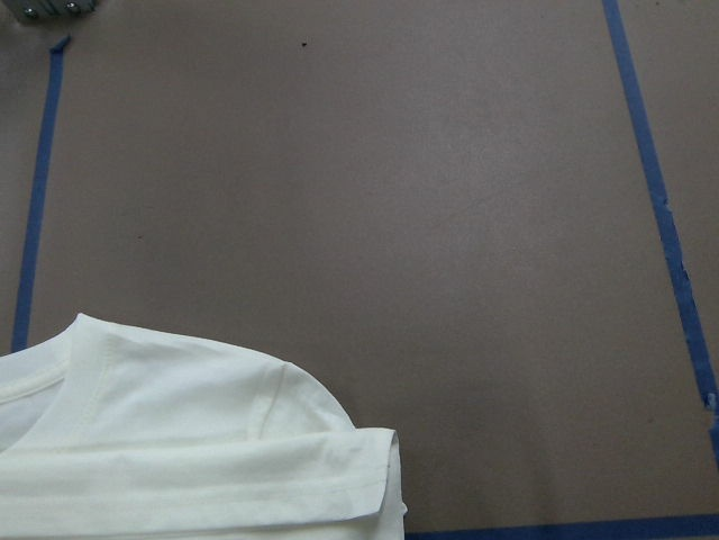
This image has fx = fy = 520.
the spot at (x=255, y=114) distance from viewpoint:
36 centimeters
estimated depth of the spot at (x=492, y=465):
28 centimeters
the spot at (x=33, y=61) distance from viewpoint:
39 centimeters
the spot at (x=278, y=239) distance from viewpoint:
33 centimeters
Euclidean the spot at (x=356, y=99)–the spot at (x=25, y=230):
24 centimeters
